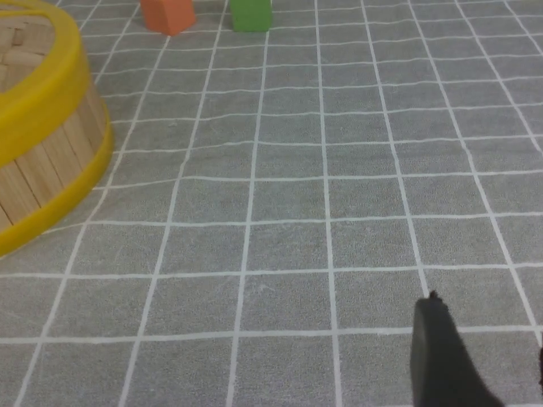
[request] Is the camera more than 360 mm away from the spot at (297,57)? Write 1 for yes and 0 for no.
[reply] 1
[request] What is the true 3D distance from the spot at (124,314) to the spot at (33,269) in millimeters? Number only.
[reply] 69
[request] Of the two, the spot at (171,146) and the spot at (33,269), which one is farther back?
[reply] spot at (171,146)
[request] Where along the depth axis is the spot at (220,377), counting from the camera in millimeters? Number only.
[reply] 241
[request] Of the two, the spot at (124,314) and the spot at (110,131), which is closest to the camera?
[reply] spot at (124,314)
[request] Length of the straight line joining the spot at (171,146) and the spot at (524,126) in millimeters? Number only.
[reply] 261
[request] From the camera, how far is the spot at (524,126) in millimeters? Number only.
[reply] 372
